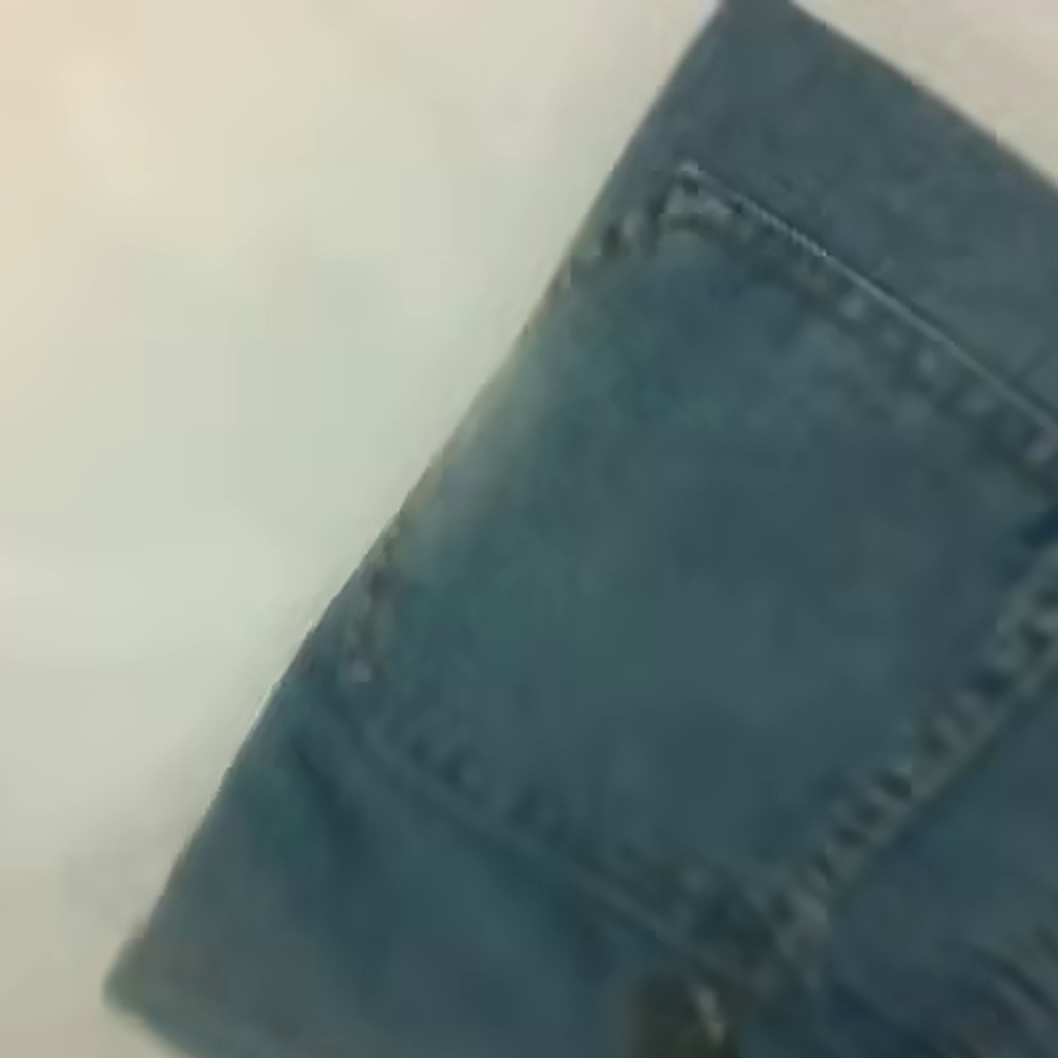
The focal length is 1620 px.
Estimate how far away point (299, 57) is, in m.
0.32
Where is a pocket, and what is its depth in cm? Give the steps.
Pixel: (742, 558)
Opposite edges: (480, 399), (966, 769)
Size in the image = √((966 − 480)² + (769 − 399)²) = 611 px
Physical size ≈ 11.7 cm
Distance from the camera = focal length × physical size ÷ size in the image = 1620 × 11.7 ÷ 611 = 31.0 cm
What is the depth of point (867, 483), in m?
0.30
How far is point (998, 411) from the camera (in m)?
0.30
